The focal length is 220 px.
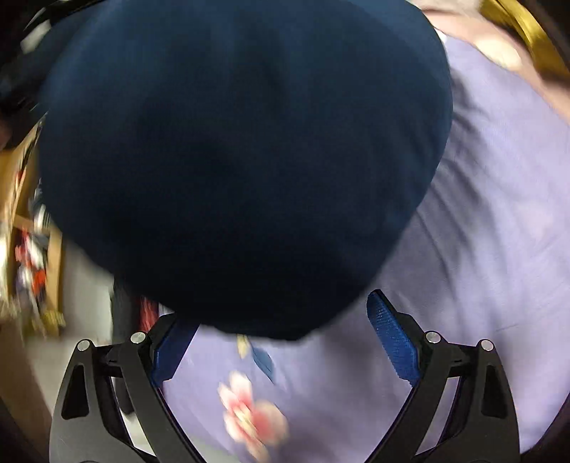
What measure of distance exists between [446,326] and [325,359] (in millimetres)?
173

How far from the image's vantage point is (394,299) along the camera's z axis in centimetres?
24.2

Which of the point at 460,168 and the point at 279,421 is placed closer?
the point at 460,168

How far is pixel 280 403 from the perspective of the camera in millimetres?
300

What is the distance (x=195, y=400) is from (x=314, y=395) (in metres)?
0.434

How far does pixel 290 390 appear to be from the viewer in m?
0.296

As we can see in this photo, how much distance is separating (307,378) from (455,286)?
24.6 cm

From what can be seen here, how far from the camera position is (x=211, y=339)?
0.475 m

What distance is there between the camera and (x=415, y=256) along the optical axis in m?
0.240

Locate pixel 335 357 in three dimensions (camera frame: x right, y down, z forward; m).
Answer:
(0.073, 0.170, 0.267)

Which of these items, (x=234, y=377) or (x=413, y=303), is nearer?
(x=413, y=303)

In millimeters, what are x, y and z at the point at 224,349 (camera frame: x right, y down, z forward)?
(-132, 257, 436)

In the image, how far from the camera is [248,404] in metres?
0.348

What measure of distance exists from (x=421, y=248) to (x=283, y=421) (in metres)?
0.363

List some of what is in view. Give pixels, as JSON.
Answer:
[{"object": "sheet", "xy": [481, 232]}]

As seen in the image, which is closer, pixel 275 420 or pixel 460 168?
pixel 460 168

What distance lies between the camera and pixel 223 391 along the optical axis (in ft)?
1.324

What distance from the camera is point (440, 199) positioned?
228mm
